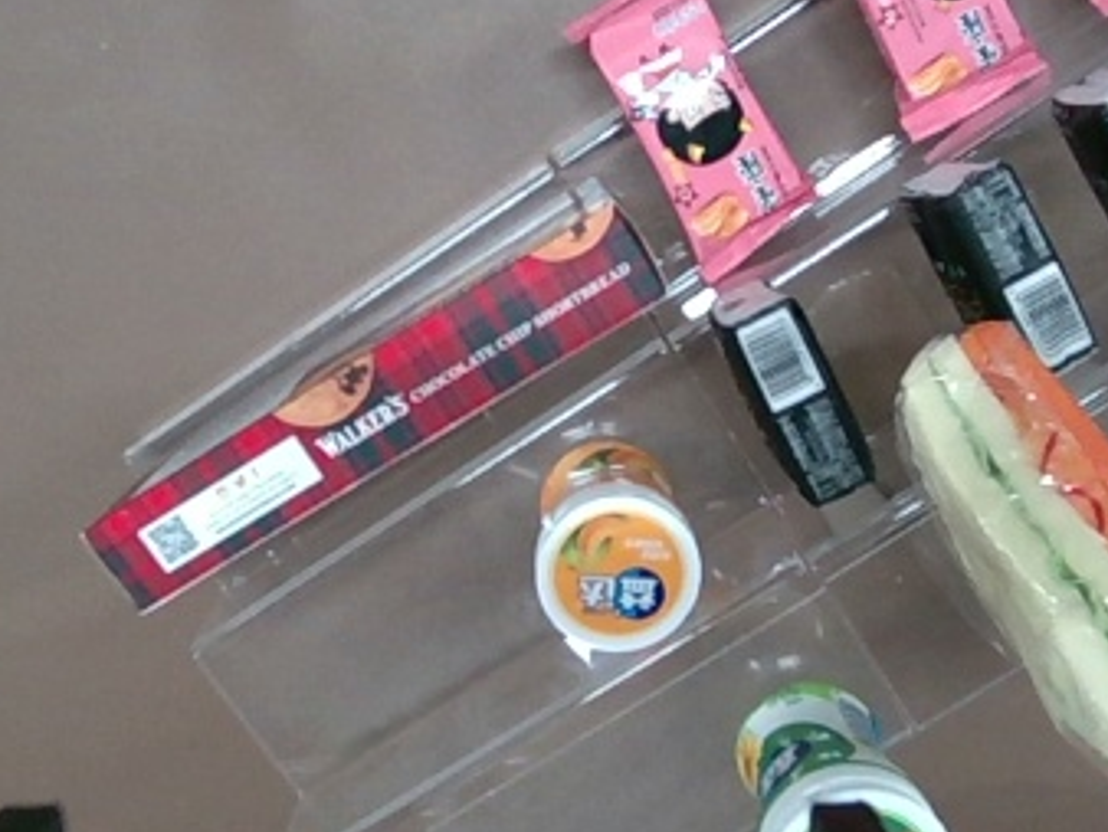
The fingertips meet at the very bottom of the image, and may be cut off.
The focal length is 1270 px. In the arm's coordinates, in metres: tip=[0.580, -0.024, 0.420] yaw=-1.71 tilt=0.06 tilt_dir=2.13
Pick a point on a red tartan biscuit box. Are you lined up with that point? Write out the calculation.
Red tartan biscuit box: pixel (532, 312)
Going straight down, the gripper lands at: (548, 380)
Offset right in the image: about -0.006 m
Offset up in the image: about 0.025 m
Image right, in the arm's axes = (cos(yaw), sin(yaw)) = (cos(-1.71), sin(-1.71)) = (-0.139, -0.990)
Image up, in the arm's axes = (-sin(yaw), cos(yaw)) = (0.990, -0.139)
Move = offset right * image right + offset up * image up = -0.006 * (-0.139, -0.990) + 0.025 * (0.990, -0.139) = (0.026, 0.002) m
New position = tip + move = (0.580, -0.024) + (0.026, 0.002) = (0.606, -0.022) m
Distance to move = sqrt(0.026^2 + 0.002^2) = 0.026 m
Lined up (within 0.02 m)? 0.026 >= 0.02, so no
